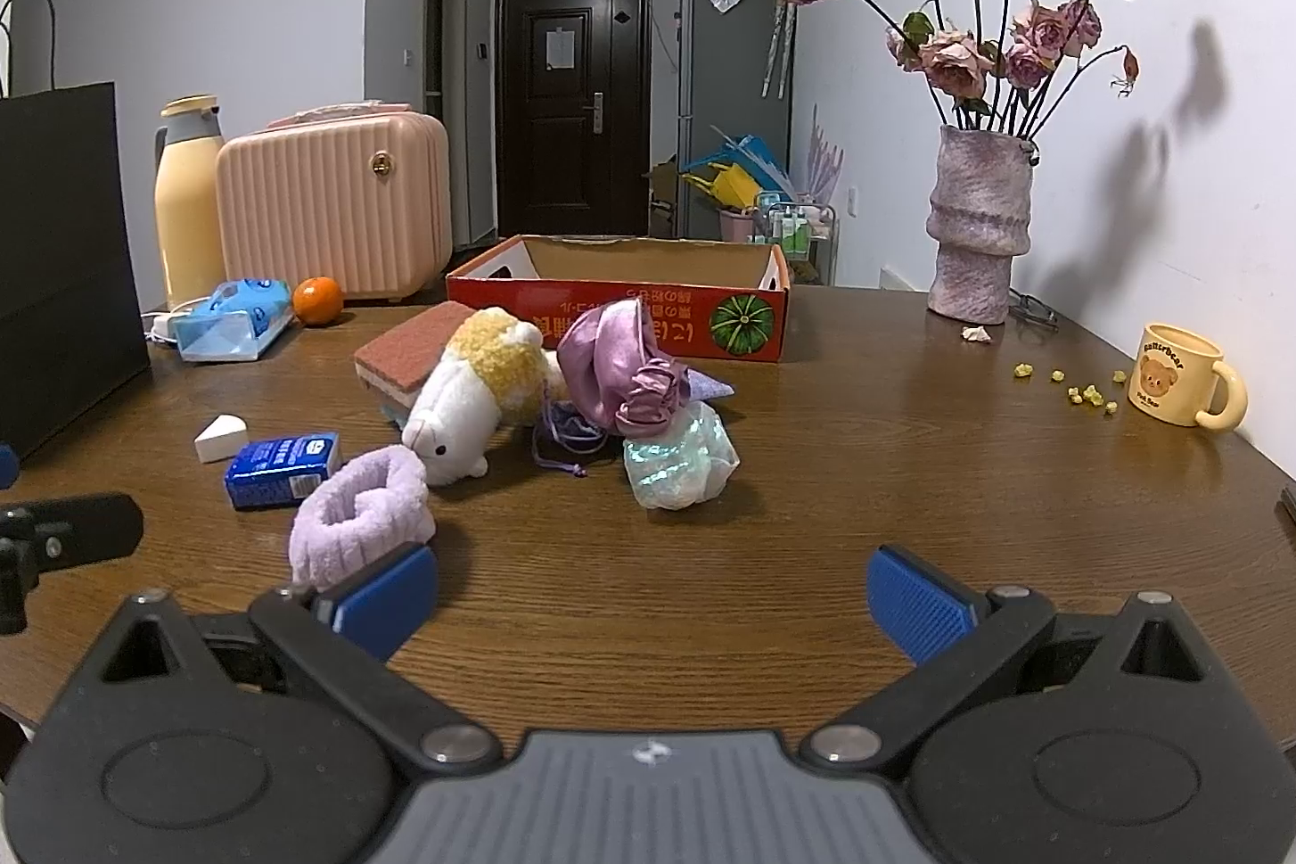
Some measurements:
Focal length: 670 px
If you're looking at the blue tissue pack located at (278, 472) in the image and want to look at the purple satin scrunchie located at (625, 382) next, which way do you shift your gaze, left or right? Right.
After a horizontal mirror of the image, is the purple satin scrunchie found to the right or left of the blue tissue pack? Left.
